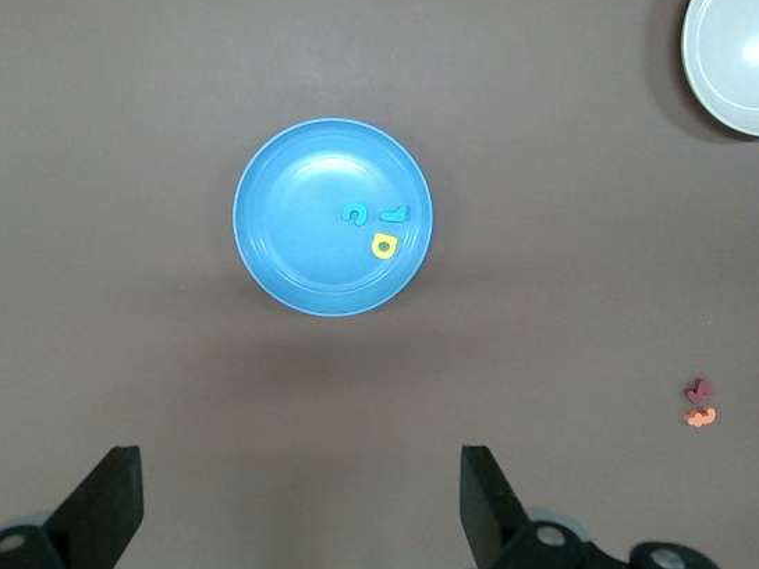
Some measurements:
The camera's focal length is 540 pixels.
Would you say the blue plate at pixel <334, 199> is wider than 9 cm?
yes
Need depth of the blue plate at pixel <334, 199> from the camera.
552 mm
